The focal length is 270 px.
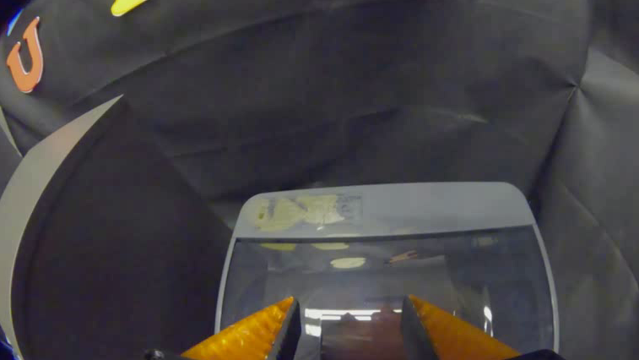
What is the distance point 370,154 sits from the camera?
0.53 m

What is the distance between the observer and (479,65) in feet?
1.15

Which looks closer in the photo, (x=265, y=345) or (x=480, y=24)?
(x=265, y=345)

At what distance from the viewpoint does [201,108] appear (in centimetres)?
43.8

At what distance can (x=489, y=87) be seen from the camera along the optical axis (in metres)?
0.38

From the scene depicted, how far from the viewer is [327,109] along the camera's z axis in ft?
1.51

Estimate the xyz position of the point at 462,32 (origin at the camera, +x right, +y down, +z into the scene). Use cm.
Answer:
(20.3, -26.4, 31.1)

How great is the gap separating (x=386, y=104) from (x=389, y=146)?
10.5 cm

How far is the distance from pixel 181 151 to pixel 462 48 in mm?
551

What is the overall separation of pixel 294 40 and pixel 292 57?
32 mm

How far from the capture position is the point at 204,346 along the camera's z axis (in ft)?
0.28

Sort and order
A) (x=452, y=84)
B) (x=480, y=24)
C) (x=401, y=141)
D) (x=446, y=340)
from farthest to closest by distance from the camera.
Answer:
(x=401, y=141) → (x=452, y=84) → (x=480, y=24) → (x=446, y=340)

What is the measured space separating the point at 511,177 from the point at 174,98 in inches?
27.62

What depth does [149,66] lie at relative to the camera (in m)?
0.34

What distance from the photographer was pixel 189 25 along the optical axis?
0.29 m

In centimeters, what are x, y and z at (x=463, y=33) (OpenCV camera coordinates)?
(20.6, -26.4, 31.1)

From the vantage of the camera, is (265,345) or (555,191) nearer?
(265,345)

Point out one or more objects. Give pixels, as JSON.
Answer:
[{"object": "top-loading washing machine", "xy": [383, 210]}]
